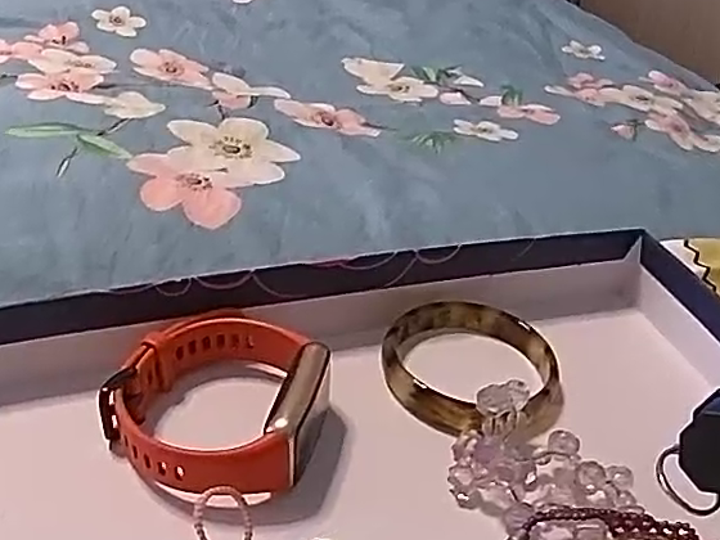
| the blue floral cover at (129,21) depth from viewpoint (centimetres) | 80 |
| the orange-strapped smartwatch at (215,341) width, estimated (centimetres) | 7 |
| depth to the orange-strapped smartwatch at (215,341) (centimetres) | 26 |
